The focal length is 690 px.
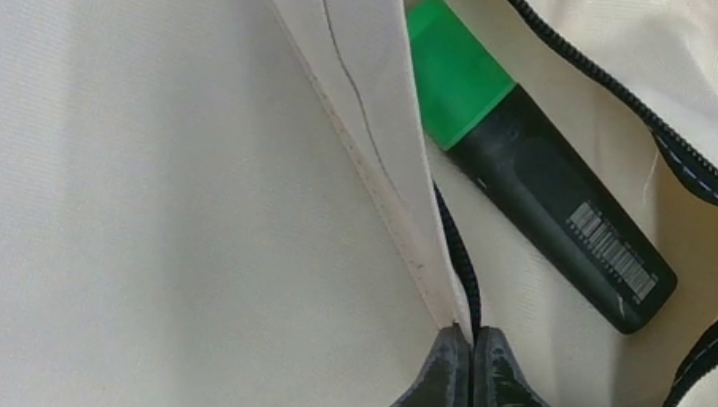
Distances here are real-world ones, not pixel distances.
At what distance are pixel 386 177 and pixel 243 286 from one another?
2.02 inches

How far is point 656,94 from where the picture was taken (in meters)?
0.176

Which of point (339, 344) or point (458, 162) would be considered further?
point (339, 344)

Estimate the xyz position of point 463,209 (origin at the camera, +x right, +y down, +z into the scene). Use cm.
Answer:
(2.7, 0.1, 17.6)

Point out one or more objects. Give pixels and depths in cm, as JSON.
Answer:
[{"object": "green cap", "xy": [456, 70], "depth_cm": 16.1}]

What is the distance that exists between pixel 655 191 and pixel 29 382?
16.6 cm

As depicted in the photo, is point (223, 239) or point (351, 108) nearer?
point (351, 108)

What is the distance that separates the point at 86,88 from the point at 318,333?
0.270 ft

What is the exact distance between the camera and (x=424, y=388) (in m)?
0.103

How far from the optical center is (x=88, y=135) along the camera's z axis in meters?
0.179

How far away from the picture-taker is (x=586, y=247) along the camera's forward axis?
16.7cm

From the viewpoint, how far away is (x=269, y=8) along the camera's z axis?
183 millimetres

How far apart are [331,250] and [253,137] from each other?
3.5 cm

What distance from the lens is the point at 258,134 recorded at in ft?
0.612

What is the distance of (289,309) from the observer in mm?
187

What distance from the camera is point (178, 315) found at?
181 mm

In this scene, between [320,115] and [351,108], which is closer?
[351,108]

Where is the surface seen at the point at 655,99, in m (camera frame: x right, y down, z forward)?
(0.079, -0.028, 0.175)
